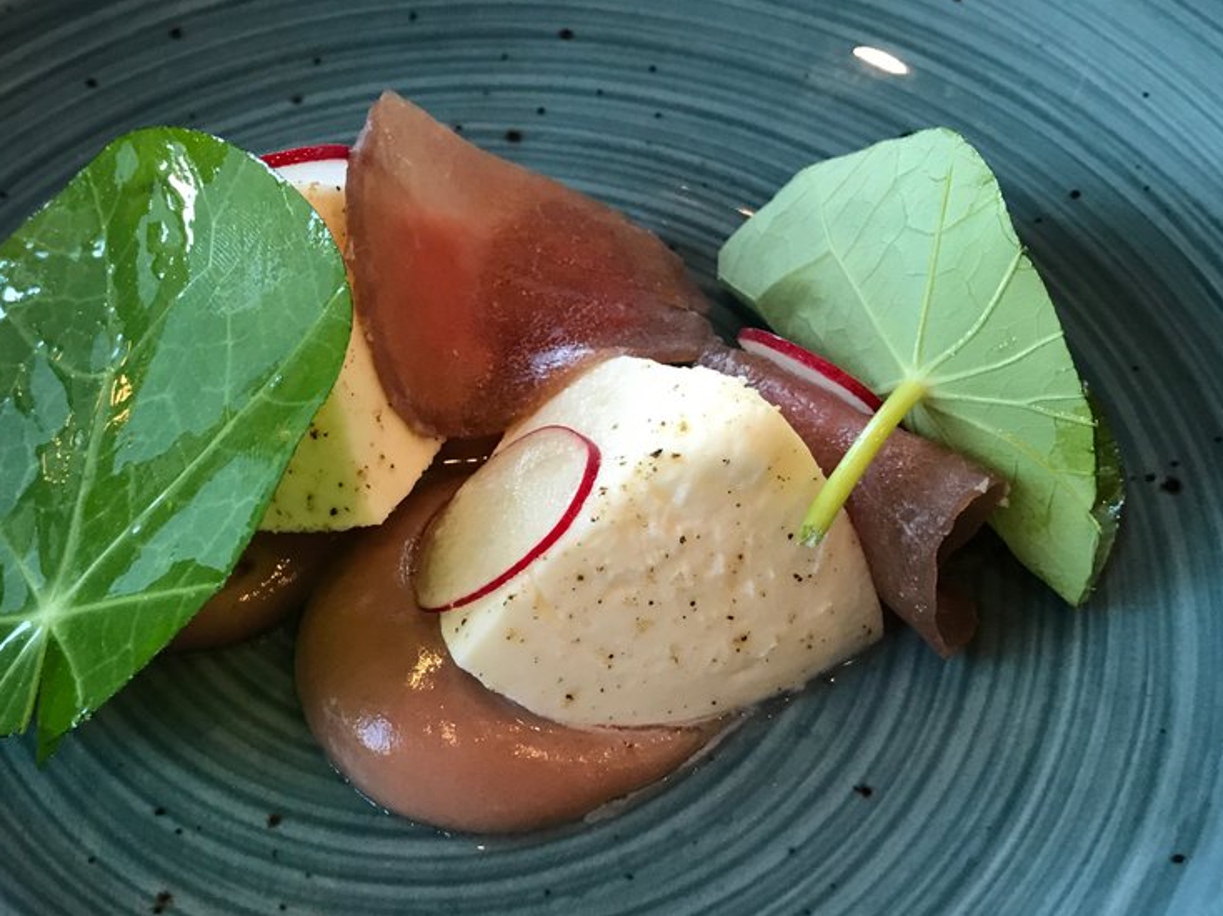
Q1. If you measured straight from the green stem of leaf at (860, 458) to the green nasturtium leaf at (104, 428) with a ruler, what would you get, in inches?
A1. 3.2 in.

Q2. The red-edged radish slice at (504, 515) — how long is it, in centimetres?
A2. 2.6 cm.

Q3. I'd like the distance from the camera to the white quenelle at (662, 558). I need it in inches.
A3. 8.7 in.

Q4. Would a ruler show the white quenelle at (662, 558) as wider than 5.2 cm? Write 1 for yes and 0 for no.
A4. 0

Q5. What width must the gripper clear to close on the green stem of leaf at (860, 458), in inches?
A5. 0.1 in.

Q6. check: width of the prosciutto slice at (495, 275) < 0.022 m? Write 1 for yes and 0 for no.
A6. 0

